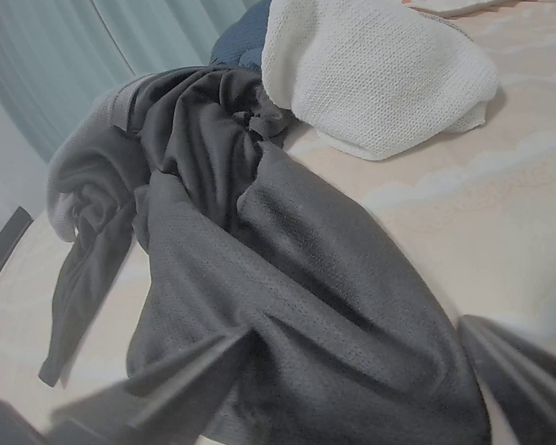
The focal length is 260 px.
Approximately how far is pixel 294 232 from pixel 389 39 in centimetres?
11.4

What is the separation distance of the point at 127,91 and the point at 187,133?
5.53 inches

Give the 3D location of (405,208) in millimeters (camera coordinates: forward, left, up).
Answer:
(106, -57, 6)

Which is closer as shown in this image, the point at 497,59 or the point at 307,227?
the point at 307,227

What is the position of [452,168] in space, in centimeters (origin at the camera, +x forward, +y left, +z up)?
(10.4, -8.4, 2.6)

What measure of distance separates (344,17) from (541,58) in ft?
0.61

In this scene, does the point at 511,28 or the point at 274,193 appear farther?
the point at 511,28

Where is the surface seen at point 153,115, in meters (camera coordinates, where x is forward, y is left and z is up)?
(0.204, 0.108, 0.086)

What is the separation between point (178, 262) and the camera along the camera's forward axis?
11.4 cm

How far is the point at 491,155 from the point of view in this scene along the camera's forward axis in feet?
0.31

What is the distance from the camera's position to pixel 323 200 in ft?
0.36

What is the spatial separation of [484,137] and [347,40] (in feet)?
0.31

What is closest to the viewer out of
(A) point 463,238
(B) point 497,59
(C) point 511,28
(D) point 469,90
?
(A) point 463,238

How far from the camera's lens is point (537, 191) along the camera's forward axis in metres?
0.07

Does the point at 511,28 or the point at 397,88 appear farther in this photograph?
the point at 511,28

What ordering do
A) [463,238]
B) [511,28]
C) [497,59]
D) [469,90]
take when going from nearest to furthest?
[463,238] → [469,90] → [497,59] → [511,28]

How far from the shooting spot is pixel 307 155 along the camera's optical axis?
0.590 ft

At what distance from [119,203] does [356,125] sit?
207mm

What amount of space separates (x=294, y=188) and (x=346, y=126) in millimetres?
56

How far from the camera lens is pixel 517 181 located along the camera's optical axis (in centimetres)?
7.9

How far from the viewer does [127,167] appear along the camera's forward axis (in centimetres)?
22.1

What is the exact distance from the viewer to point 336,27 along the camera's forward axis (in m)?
0.11

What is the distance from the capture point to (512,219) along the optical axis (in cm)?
7.3
